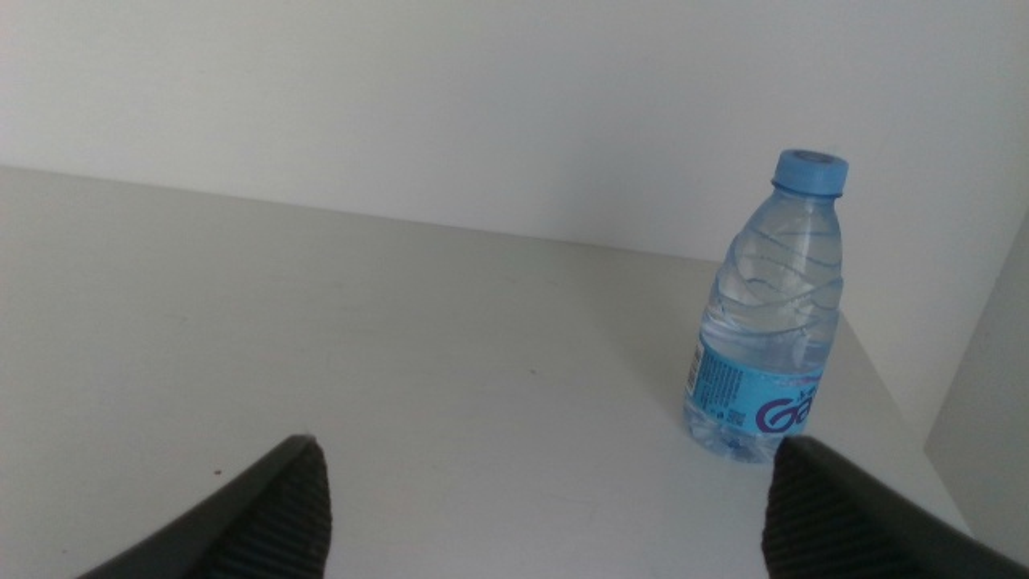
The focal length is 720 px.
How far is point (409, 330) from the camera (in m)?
0.484
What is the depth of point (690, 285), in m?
0.600
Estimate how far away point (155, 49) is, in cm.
61.0
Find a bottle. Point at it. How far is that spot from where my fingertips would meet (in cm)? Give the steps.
Where the fingertips would meet: pixel (548, 489), depth ≈ 11.9 cm
Bottle: pixel (769, 320), depth ≈ 35.0 cm
Ahead = object depth - fingertip depth = 35.0 - 11.9 = 23.1 cm
Right of the fingertips ≈ 12.0 cm
Down from the fingertips ≈ -1.9 cm
Distance = √(ahead² + right² + down²) = √(23.1² + 12.0² + (-1.9)²) = 26.1 cm
